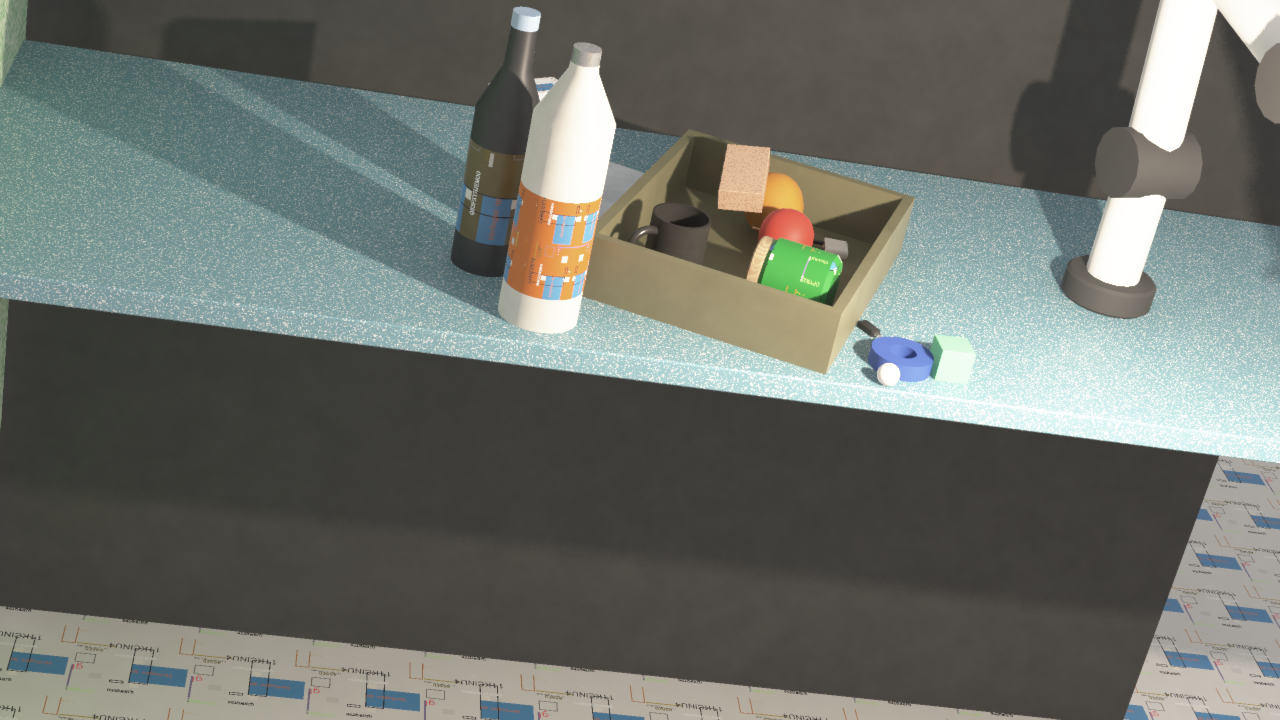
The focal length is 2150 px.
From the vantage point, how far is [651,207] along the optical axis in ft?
8.557

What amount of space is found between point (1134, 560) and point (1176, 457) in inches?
7.56

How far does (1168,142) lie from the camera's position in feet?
8.432

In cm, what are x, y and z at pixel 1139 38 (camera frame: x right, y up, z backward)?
(69.1, 44.4, -297.4)

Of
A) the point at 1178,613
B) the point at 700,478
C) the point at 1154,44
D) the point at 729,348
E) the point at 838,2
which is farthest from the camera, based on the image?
the point at 1178,613

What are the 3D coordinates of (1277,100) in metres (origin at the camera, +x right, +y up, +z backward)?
(0.678, 0.276, -2.288)

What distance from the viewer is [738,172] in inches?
101.94

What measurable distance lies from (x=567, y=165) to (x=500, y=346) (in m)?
0.210

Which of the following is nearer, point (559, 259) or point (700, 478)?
point (559, 259)

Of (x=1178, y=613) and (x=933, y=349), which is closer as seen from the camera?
(x=933, y=349)

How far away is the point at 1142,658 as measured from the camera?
348.4 cm

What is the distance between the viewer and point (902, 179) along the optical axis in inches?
115.38

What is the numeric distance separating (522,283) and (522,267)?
0.018 m

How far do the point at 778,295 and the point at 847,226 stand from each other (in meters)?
0.392

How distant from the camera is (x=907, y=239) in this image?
2.746 metres

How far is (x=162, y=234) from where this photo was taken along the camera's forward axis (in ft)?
7.720

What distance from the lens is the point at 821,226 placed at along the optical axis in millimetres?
2714

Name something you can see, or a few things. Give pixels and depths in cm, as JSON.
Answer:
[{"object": "plug", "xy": [833, 247], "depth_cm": 263.5}, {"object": "jar", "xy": [796, 269], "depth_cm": 240.8}]
